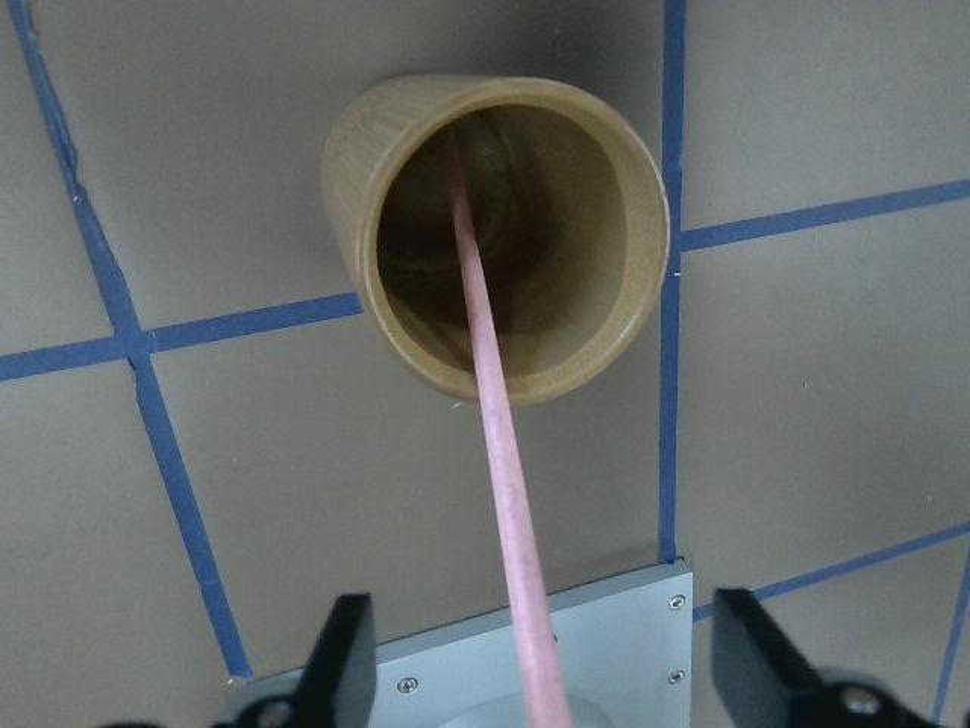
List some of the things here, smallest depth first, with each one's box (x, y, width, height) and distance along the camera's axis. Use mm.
pink stick: [447, 129, 124, 599]; 125 mm
wooden cup: [321, 76, 347, 329]; 220 mm
silver metal plate: [370, 563, 323, 165]; 403 mm

